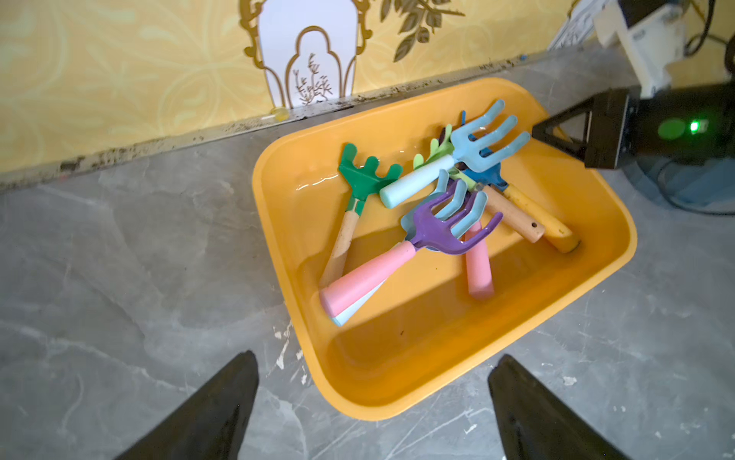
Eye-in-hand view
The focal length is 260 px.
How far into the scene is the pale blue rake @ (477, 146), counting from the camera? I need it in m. That's 0.329 meters.
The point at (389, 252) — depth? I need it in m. Roughly 0.256 meters.
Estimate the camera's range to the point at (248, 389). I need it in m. It's 0.104 meters away.
